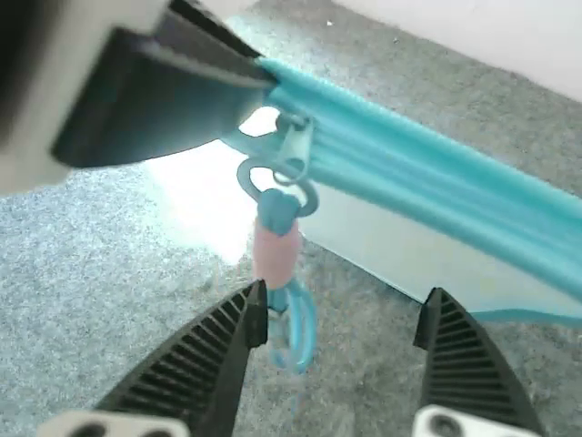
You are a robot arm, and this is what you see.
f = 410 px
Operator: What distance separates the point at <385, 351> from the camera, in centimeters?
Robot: About 26.5 centimeters
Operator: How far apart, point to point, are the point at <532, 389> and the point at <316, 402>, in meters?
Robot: About 0.127 meters
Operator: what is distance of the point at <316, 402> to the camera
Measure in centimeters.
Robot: About 25.2 centimeters
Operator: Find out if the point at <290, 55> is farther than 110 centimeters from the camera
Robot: Nope
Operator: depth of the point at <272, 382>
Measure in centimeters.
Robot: About 26.3 centimeters
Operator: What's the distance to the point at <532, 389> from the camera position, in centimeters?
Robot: About 24.1 centimeters
